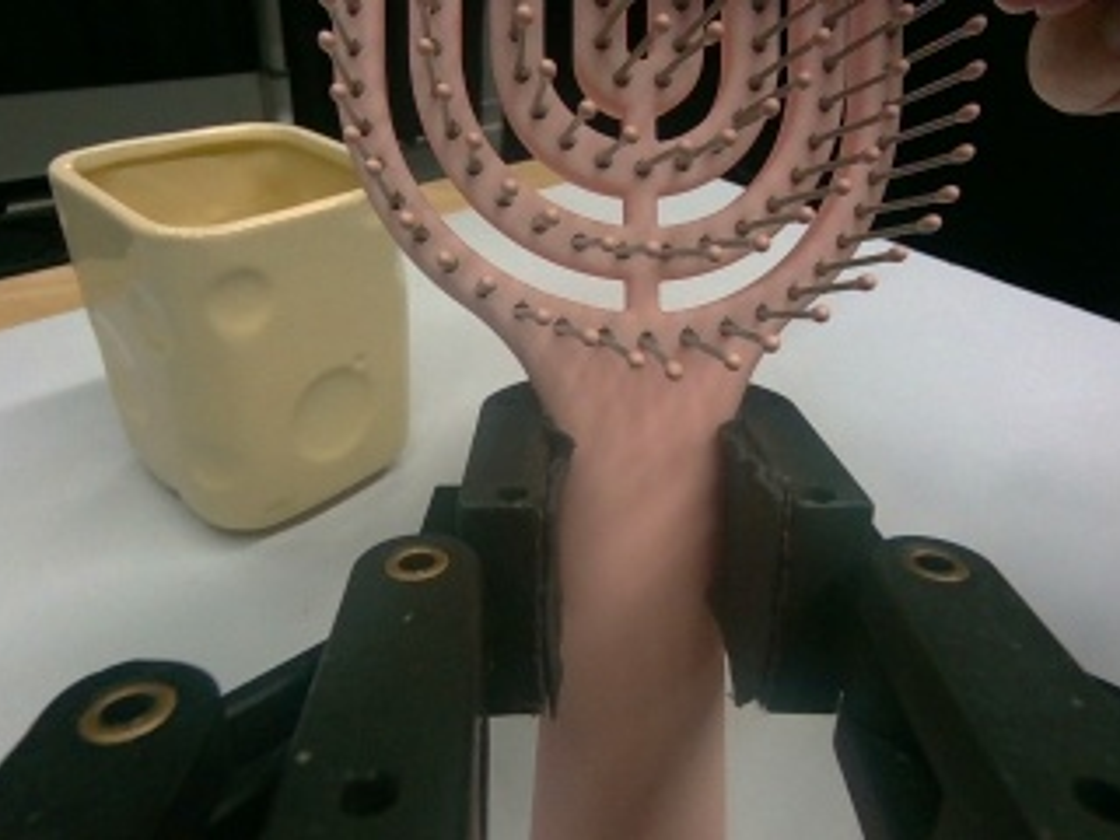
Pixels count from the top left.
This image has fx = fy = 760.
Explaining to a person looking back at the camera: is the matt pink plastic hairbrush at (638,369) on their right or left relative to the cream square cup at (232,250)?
left

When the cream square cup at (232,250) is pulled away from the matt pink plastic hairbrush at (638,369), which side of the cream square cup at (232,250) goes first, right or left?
left

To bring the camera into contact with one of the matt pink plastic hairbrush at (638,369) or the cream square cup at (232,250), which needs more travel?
the cream square cup

